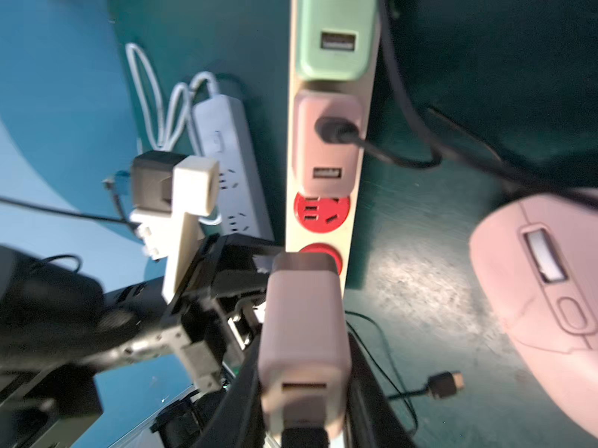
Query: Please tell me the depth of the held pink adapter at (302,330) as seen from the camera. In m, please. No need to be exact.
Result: about 0.07m
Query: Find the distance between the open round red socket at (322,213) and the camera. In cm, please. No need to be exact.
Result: about 15cm
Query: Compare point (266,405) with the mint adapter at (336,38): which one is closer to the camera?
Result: point (266,405)
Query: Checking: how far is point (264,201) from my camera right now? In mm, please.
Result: about 261mm
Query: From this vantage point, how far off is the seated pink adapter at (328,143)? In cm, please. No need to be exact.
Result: about 12cm
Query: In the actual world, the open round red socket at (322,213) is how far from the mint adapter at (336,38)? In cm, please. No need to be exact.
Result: about 8cm
